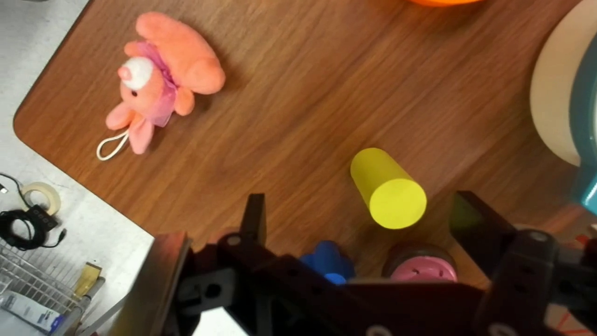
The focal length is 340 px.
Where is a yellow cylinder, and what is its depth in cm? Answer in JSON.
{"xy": [394, 197], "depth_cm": 17.7}
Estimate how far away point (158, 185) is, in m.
0.246
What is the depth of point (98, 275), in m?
1.134
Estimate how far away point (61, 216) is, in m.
1.081
